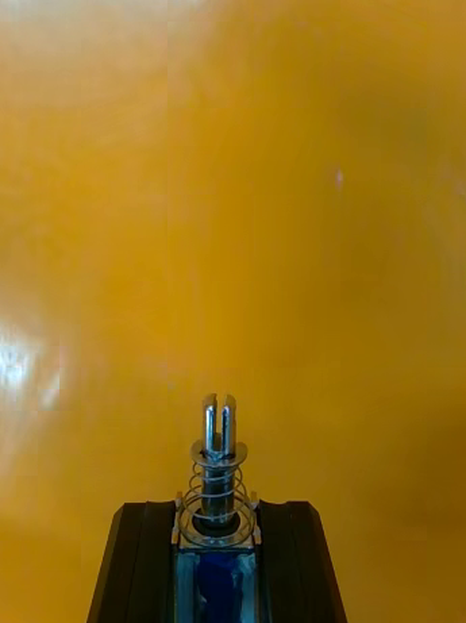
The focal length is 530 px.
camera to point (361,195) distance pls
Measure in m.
roughly 0.114 m
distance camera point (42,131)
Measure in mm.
roughly 107 mm
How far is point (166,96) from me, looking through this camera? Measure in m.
roughly 0.105 m
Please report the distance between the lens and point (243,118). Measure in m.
roughly 0.107 m
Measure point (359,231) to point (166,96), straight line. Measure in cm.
roughly 5.1 cm
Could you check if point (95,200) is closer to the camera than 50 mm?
no
